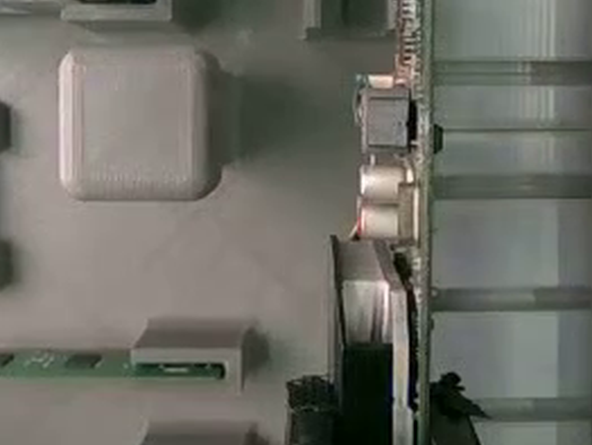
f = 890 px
### When you look at this picture and think about how far things are from the camera, which would you say is nearer, the surface at (190, 211) or the surface at (392, 315)?
the surface at (392, 315)

### Estimate the camera's range to the surface at (579, 91). Answer in centimetres.
30.6 cm

### Report the depth value at the surface at (251, 256). Answer in centimetres.
31.3 cm

### Range to the surface at (152, 222)? Answer in centimetres.
31.2 cm

### Estimate the true distance between the surface at (579, 91) and the surface at (190, 211). Answer in centimetres.
14.2 cm

### Is it the surface at (127, 414) or the surface at (376, 430) that's farther from the camera?
the surface at (127, 414)

